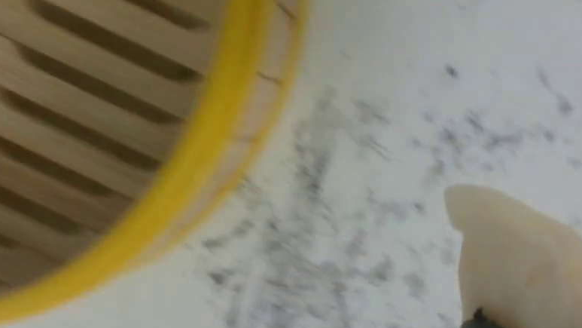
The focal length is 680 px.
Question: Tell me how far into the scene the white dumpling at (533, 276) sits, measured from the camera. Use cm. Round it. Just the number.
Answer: 13

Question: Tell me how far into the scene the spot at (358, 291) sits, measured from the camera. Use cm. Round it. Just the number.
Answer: 23

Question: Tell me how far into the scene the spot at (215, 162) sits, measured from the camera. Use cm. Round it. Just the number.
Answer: 17

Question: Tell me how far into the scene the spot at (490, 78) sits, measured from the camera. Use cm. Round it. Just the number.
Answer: 22

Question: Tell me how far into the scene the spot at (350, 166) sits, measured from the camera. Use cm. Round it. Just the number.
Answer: 22

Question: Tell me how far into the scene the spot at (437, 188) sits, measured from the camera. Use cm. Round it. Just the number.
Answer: 22

